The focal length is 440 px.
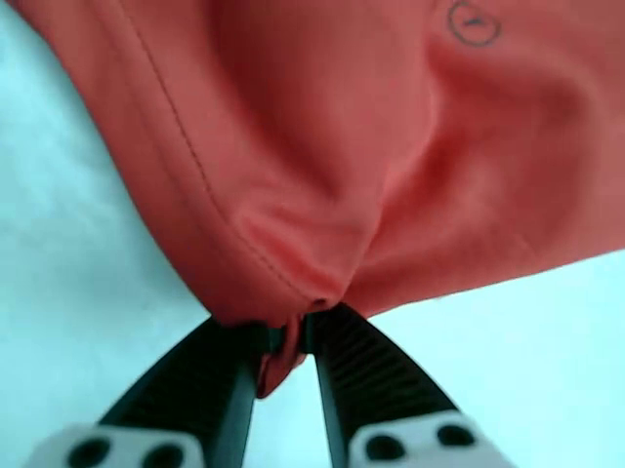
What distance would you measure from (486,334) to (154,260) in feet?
0.37

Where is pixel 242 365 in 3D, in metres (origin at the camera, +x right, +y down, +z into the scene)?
(-0.015, 0.029, 0.098)

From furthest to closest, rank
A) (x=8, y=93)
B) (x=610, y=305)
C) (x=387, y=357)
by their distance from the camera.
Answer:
(x=610, y=305)
(x=8, y=93)
(x=387, y=357)

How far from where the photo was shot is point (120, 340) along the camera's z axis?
0.15 metres

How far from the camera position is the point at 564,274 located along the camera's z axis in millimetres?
142

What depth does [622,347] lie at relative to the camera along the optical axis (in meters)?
0.15

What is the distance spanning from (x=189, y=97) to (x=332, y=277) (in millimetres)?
61

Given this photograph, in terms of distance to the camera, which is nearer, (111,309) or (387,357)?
(387,357)

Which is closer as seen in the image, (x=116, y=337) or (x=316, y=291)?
(x=316, y=291)

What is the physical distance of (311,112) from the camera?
0.11m

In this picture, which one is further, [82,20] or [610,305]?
[610,305]

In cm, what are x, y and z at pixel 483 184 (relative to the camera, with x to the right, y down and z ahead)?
(4.9, -1.4, 12.6)

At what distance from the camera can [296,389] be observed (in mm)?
160

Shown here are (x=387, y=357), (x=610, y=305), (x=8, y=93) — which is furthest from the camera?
(x=610, y=305)

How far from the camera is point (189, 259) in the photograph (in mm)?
124

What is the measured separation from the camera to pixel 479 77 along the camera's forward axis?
0.380 feet

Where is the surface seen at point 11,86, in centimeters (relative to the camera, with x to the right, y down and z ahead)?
(-8.1, -4.0, 11.9)

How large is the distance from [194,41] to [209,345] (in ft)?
0.24

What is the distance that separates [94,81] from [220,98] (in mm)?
31

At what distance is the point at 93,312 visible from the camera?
14.7cm

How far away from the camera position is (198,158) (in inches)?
4.51

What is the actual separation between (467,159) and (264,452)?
0.433ft

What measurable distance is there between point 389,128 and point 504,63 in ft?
0.11
